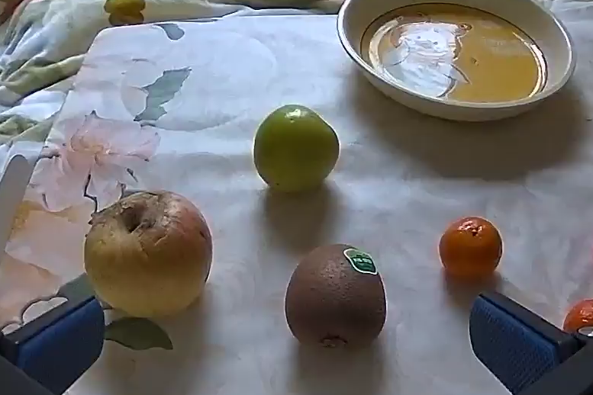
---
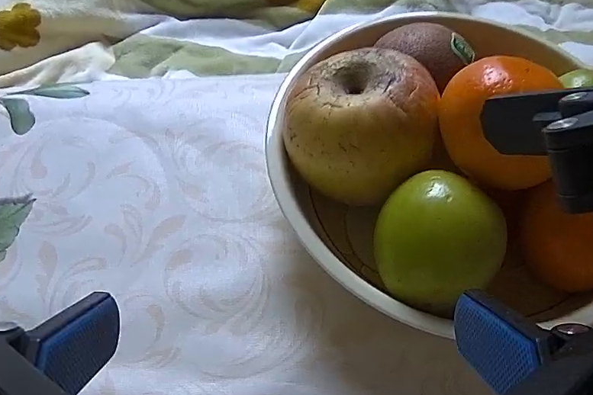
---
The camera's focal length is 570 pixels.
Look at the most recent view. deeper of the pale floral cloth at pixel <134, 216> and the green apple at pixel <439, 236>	The pale floral cloth
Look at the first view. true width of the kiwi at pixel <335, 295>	0.051 m
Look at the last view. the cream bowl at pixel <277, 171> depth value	0.241 m
